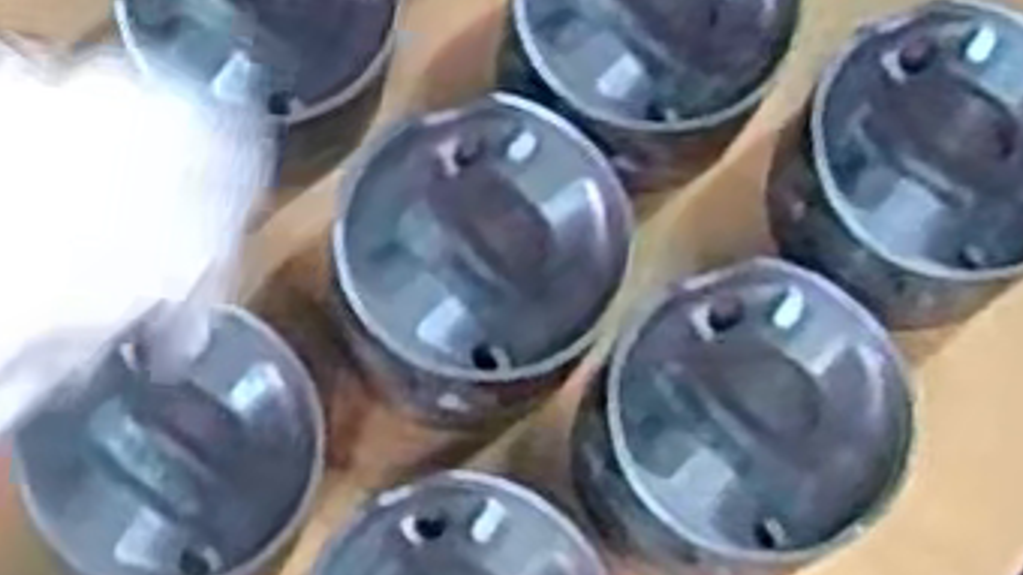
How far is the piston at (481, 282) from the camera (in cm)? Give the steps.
Edge pixels: (481, 98), (481, 426)
True size ≈ 10.3 cm
Apparent size = 426 - 98 = 328 px
Focal length ≈ 1920 px
Depth = focal length × true size / apparent size = 1920 × 10.3 / 328 = 60.3 cm
